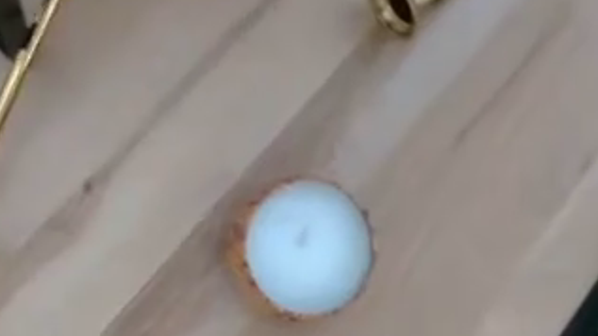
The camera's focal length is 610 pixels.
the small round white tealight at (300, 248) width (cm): 5.8
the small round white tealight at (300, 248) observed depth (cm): 25.4
